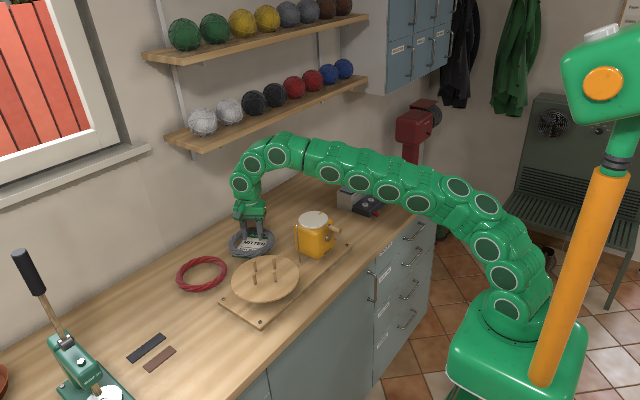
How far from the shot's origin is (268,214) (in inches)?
62.49

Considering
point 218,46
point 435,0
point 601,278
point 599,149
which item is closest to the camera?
point 218,46

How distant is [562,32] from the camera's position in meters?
2.172

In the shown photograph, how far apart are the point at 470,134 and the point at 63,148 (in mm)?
2397

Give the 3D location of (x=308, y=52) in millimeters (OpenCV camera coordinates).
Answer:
(-49, -623, 1707)

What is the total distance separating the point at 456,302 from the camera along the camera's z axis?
2343mm

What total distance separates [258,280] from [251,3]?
0.948m

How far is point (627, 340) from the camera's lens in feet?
6.756

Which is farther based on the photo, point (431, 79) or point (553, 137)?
point (431, 79)

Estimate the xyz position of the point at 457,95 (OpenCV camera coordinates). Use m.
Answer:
(0.860, -0.654, 2.529)

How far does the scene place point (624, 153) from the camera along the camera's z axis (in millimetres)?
646

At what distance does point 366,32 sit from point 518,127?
1.323 meters

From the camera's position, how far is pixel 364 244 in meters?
1.389

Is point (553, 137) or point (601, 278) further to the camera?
point (601, 278)

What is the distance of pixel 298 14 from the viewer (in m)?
1.371

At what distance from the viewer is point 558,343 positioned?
0.864 m

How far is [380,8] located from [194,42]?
896mm

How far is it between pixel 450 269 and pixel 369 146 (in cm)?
96.4

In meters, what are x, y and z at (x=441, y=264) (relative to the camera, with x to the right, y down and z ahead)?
(0.792, 0.420, 2.635)

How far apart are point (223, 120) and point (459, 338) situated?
0.941 m

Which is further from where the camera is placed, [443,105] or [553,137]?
[443,105]

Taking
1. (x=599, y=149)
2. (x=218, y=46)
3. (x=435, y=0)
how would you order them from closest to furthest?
1. (x=218, y=46)
2. (x=435, y=0)
3. (x=599, y=149)

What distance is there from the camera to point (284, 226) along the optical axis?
150.9cm
